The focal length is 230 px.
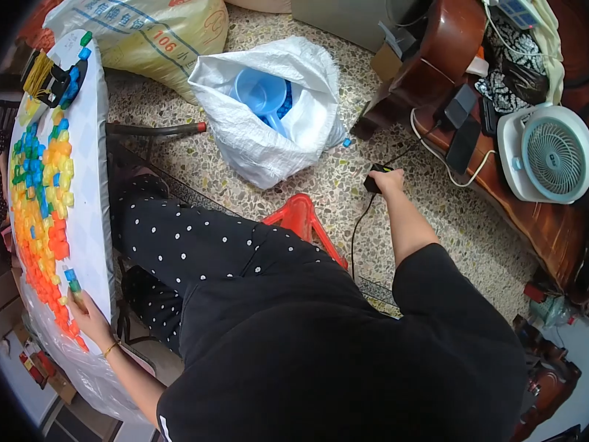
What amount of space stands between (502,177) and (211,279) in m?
0.72

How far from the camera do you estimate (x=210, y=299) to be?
26.4cm

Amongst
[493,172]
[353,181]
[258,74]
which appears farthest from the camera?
[353,181]

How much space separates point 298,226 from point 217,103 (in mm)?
374

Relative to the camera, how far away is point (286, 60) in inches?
18.36

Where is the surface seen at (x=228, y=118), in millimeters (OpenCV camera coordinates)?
(-151, -227, 451)

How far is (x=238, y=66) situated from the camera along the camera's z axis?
542 millimetres

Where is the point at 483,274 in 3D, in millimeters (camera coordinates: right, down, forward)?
(984, 292, 853)

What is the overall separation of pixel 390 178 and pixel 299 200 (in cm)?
35.7

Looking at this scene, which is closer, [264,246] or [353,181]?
[264,246]

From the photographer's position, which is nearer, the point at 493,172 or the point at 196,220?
the point at 196,220

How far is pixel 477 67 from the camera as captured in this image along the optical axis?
0.32 meters

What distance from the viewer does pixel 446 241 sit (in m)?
0.82

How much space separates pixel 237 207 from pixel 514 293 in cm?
176.8

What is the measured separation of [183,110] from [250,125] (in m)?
0.51

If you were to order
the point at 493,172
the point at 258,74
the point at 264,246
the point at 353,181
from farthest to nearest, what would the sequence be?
1. the point at 353,181
2. the point at 258,74
3. the point at 493,172
4. the point at 264,246

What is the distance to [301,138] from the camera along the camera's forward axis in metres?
0.60

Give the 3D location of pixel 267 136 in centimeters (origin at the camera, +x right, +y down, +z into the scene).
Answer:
(-6.2, -18.8, 47.9)

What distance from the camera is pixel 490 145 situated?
398 mm

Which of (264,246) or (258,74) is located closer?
(264,246)

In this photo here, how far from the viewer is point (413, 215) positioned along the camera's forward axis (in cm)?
35.2

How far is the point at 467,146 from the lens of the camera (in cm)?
54.4

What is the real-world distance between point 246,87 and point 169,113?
388 millimetres
